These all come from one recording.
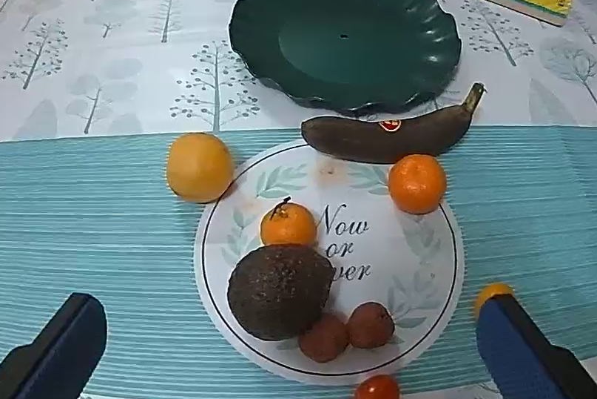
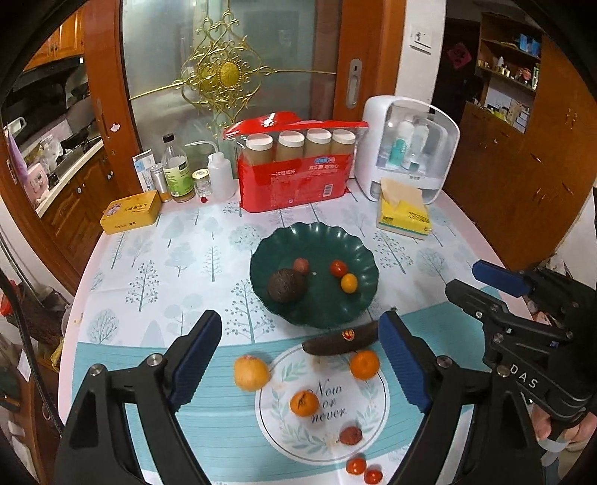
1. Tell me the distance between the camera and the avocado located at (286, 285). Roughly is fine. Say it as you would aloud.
Thirty-five centimetres.
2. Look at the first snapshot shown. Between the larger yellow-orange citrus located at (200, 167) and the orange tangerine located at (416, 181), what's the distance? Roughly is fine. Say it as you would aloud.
Sixteen centimetres.
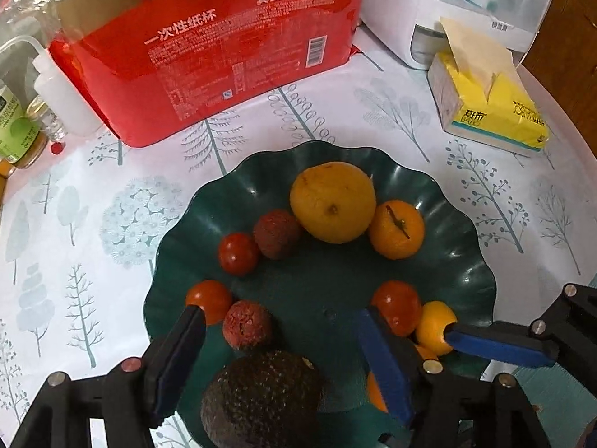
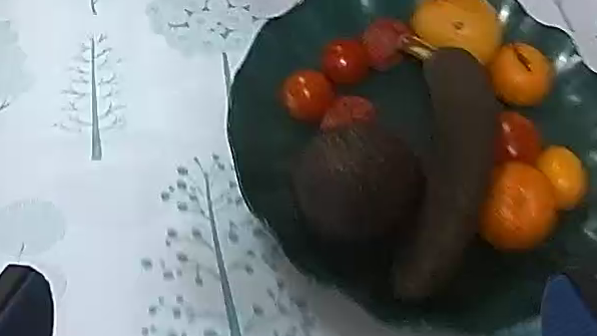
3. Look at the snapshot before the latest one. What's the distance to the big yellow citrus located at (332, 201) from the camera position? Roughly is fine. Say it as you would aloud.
Sixteen centimetres.
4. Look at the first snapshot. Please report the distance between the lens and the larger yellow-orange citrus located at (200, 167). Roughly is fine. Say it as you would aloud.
Thirty-three centimetres.
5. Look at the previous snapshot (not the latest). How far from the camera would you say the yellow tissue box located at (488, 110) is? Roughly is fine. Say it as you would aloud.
Nineteen centimetres.
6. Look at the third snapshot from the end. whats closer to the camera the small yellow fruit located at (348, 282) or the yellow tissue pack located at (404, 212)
The small yellow fruit.
